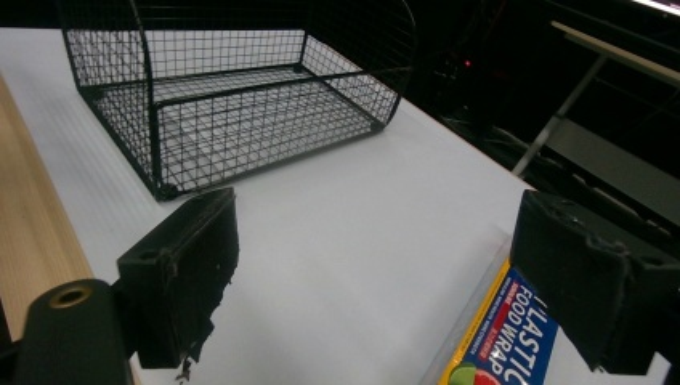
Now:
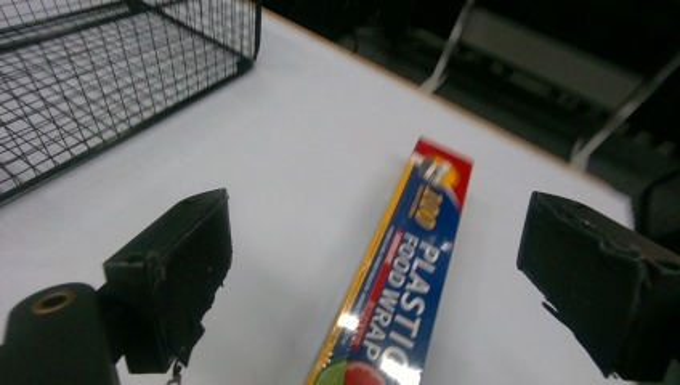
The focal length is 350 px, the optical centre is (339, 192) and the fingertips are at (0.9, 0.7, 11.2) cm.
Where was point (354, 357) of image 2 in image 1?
[481, 366]
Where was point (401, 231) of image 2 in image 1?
[517, 283]
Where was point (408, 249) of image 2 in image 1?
[523, 298]
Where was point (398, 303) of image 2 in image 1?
[517, 338]
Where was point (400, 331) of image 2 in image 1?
[519, 359]
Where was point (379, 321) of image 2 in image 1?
[501, 346]
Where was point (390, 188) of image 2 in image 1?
[493, 253]
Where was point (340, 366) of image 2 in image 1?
[471, 369]
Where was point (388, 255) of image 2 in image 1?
[507, 298]
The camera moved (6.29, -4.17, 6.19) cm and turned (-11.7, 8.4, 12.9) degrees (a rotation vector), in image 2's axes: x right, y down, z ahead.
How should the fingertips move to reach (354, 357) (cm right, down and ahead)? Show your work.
In image 1: (481, 366)
Lens distortion: small
Corrected for the turn = (481, 366) rotated by (11.7, -8.4, -12.9) degrees = (441, 253)
Disparity in y = 253 − 357 = -104 px
Pixels from centre = 253 − 192 = 61 px
Depth = (focal length × move down − pixels from centre × move ahead) / disparity = (350 × (-4.17) − 61 × 6.19) / (-104) = (-1459.5 − 377.59) / (-104) = -1837.09 / (-104) = 17.7 cm
Right of the camera = (x − centre x) × depth / focal length = (354 − 339) × 17.7 / 350 = 0.8 cm
Down from the camera = (y − centre y) × depth / focal length = (357 − 192) × 17.7 / 350 = 8.3 cm
From the fingertips = (right, down, depth) − fingertips = (0.8, 8.3, 17.7) − (0.9, 0.7, 11.2) = (-0.1, 7.6, 6.5) cm
Would closing now pinch that exact spot? no
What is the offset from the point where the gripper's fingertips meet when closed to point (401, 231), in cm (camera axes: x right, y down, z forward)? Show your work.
In image 1: (517, 283)
Lens distortion: small
Corrected for the turn = (517, 283) rotated by (11.7, -8.4, -12.9) degrees = (461, 174)
Disparity in x = 461 − 401 = 60 px
Pixels from centre = 461 − 339 = 122 px
Depth = (focal length × move right − pixels from centre × move ahead) / disparity = (350 × 6.29 − 122 × 6.19) / 60 = (2201.5 − 755.18) / 60 = 1446.32 / 60 = 24.1 cm
Right of the camera = (x − centre x) × depth / focal length = (401 − 339) × 24.1 / 350 = 4.3 cm
Down from the camera = (y − centre y) × depth / focal length = (231 − 192) × 24.1 / 350 = 2.7 cm
From the fingertips = (right, down, depth) − fingertips = (4.3, 2.7, 24.1) − (0.9, 0.7, 11.2) = (3.4, 2.0, 12.9) cm
Would closing now pinch that exact spot? no
